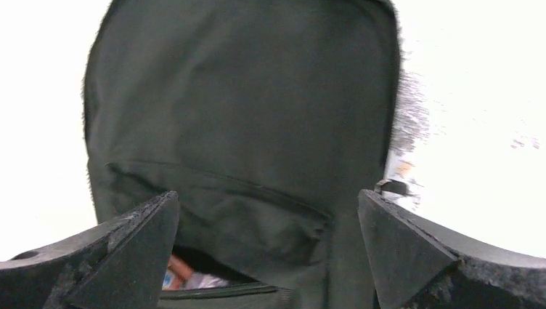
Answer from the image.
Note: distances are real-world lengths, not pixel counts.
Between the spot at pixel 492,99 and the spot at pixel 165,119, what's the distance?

~30.4 centimeters

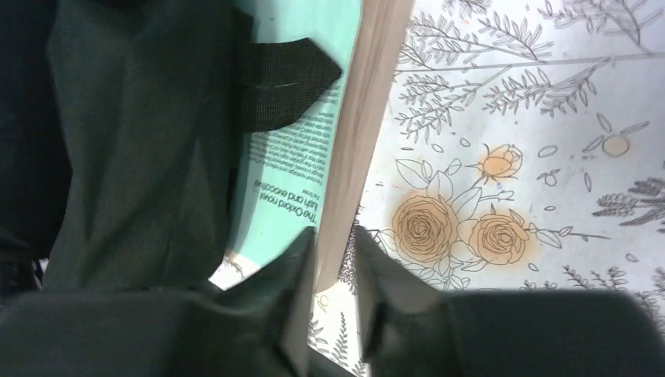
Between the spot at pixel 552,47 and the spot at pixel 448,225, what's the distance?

~10.2 centimeters

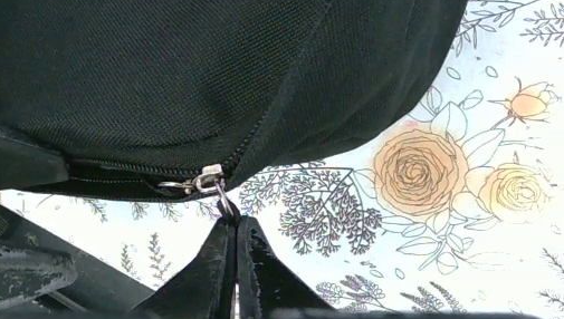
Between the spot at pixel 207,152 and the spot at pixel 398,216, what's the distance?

~11.6 centimeters

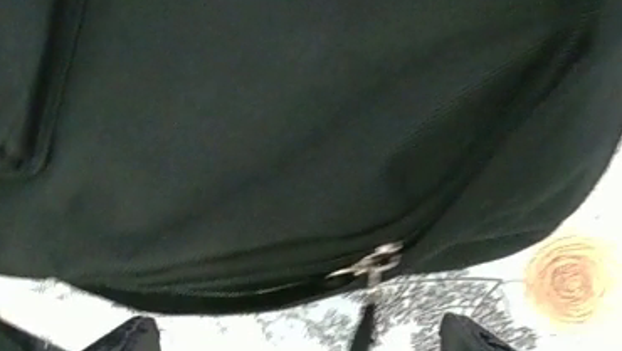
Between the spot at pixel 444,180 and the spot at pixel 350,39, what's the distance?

~5.3 centimeters

